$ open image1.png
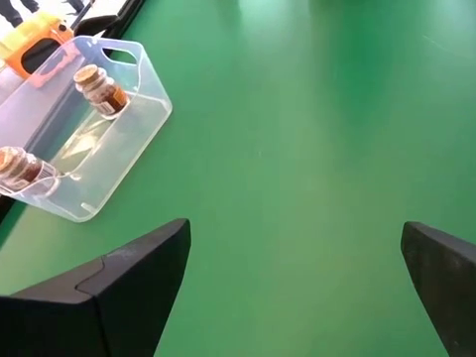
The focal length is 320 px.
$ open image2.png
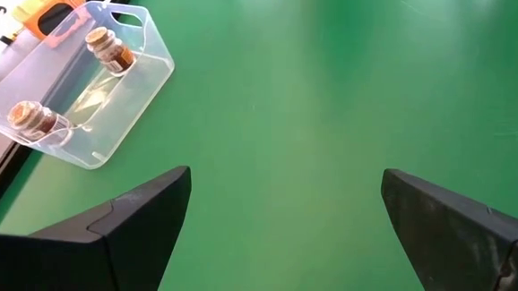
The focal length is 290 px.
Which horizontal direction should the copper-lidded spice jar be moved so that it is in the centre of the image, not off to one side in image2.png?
right
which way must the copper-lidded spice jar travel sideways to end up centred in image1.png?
right
